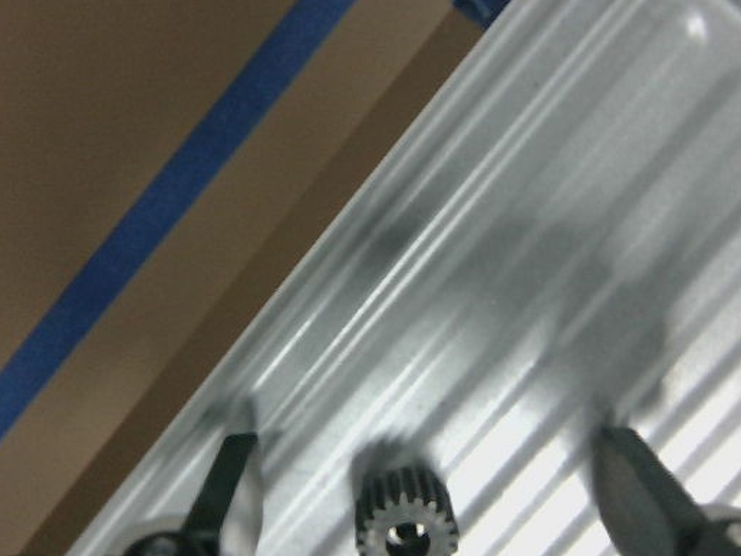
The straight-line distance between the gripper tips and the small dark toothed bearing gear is 2.5 cm.
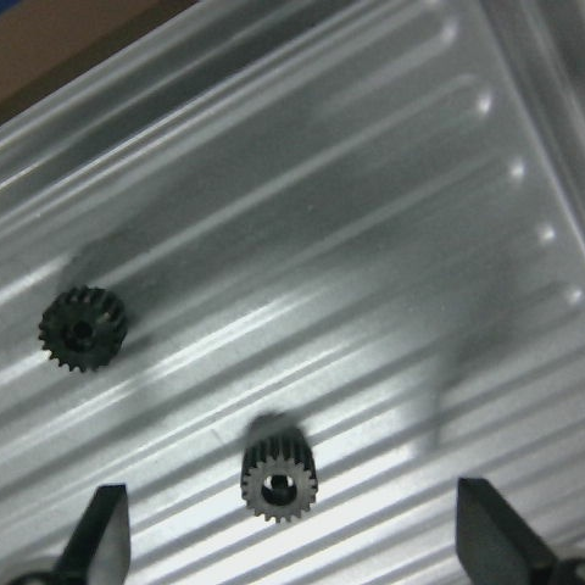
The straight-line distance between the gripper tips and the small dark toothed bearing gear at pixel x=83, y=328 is 7.4 cm.
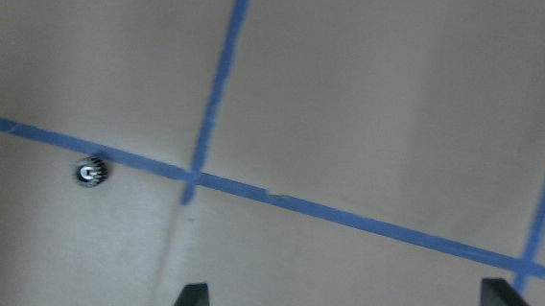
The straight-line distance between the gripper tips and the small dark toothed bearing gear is 23.8 cm.
